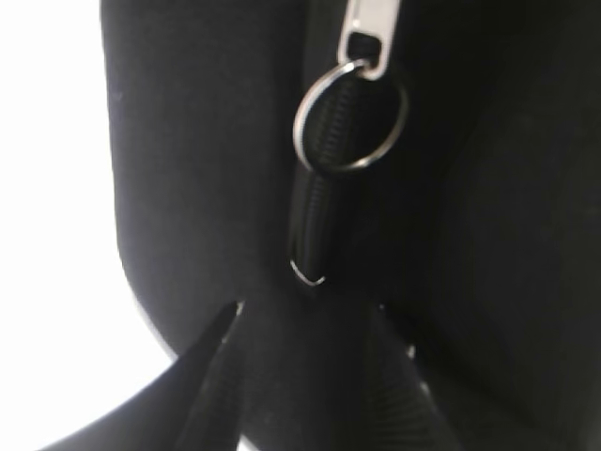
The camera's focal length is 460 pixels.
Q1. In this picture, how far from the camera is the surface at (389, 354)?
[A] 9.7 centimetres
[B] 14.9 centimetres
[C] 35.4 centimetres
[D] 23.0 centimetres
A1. [A]

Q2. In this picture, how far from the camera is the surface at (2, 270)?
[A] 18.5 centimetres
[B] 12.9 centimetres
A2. [A]

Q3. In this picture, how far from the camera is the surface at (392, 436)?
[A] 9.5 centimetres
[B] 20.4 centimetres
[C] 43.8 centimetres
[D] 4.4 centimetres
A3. [A]

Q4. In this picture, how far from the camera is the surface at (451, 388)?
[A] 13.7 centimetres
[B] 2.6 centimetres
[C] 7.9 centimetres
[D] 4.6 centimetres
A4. [C]

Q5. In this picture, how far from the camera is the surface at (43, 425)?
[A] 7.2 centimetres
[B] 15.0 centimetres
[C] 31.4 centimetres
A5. [B]

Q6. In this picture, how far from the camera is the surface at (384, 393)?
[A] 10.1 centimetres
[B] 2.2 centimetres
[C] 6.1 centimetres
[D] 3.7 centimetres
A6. [A]

